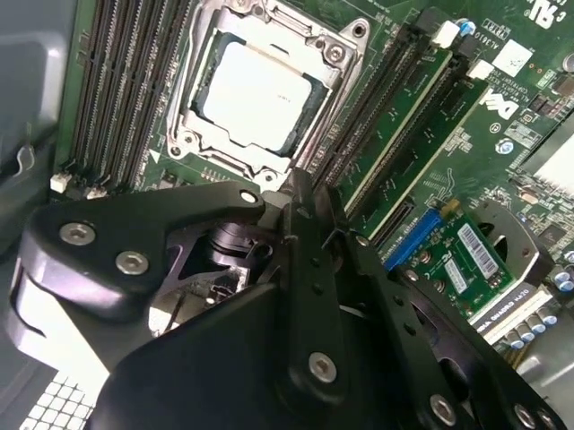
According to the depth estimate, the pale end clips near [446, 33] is 139 mm from the camera.
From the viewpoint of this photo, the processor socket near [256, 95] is 168 mm away.
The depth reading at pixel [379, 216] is 176 mm.
